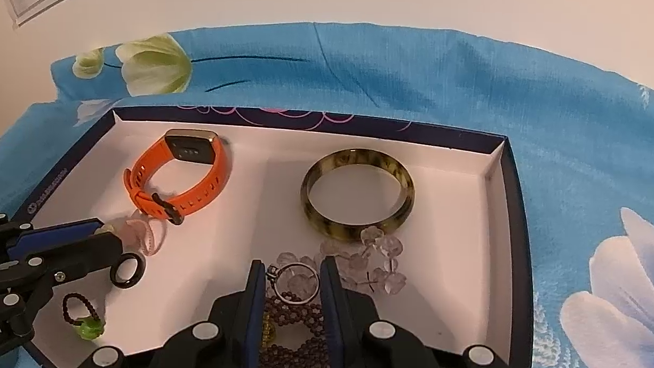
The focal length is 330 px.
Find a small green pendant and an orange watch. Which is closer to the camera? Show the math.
Small green pendant: at (88, 327), depth ≈ 13.2 cm
Orange watch: at (186, 146), depth ≈ 20.8 cm
Comparison: 13.2 < 20.8
Closer: small green pendant
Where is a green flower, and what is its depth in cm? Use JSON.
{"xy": [156, 66], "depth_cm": 33.6}
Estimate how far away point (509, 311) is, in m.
0.10
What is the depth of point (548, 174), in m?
0.16
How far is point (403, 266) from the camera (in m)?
0.14
